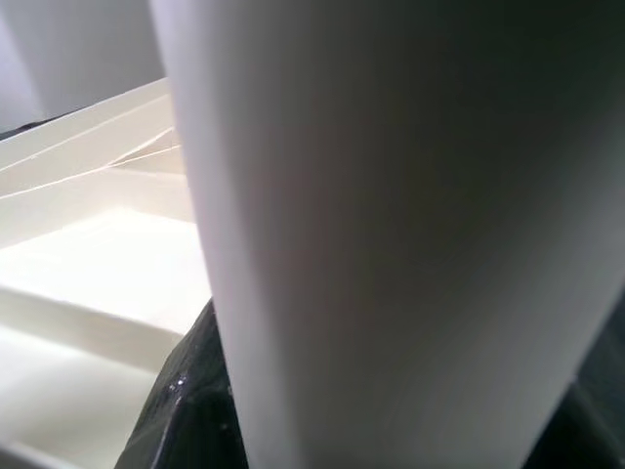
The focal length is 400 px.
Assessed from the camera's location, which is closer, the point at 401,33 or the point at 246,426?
the point at 401,33

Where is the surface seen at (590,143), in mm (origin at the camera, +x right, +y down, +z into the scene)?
(33, -10, 47)

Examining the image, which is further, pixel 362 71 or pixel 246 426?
pixel 246 426

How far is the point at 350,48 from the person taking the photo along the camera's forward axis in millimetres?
45

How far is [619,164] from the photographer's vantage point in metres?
0.05

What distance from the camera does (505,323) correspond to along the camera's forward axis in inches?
2.16

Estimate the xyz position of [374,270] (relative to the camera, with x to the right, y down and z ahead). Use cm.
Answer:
(0.8, 0.5, 5.3)

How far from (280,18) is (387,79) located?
14 mm

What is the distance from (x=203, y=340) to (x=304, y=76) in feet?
0.15

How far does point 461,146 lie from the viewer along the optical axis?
4.7 centimetres

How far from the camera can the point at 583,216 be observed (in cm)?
5.0

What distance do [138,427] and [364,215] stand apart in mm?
48

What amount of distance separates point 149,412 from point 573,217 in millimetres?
66

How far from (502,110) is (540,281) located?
0.078 ft

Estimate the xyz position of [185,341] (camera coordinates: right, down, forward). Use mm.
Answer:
(-22, 20, 69)

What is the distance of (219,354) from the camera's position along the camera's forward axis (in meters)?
0.07

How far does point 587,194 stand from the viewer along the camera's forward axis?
0.05m

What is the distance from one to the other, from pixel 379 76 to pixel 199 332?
5.0cm

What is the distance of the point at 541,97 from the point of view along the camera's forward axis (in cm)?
4.5

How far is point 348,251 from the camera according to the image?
0.05 metres
